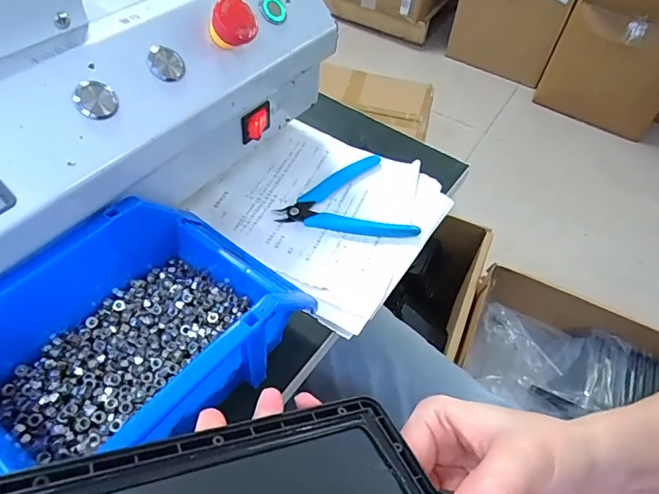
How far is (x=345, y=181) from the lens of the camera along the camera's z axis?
0.420 m

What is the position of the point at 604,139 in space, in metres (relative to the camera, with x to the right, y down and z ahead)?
(1.157, -0.452, 1.982)

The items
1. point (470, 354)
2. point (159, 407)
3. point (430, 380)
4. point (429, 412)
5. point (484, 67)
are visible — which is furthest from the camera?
point (484, 67)

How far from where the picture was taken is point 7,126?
0.229m

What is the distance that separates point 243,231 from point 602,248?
1952 mm

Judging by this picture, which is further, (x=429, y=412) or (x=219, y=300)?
(x=219, y=300)

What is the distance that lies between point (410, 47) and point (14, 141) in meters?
2.357

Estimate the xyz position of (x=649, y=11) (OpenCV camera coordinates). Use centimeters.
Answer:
(108.7, -80.0, 159.7)

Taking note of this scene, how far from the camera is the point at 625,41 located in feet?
5.662

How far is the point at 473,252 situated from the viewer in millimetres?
1075

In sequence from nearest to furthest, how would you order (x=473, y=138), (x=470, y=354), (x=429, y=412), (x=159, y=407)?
(x=159, y=407) < (x=429, y=412) < (x=470, y=354) < (x=473, y=138)

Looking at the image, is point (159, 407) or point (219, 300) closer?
point (159, 407)

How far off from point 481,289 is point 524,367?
173 millimetres

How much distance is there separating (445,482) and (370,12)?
242.9 centimetres

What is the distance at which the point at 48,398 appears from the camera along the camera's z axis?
25.8 cm

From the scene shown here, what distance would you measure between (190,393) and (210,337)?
7.5 cm

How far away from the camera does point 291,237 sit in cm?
37.6

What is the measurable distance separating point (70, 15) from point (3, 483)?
0.769ft

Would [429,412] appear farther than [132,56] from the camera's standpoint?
No

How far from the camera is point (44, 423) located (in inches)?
9.78

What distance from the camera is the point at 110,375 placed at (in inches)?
10.88

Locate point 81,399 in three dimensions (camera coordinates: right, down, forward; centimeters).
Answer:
(-13.8, 8.4, 26.1)

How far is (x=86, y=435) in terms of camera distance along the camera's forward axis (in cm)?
24.8
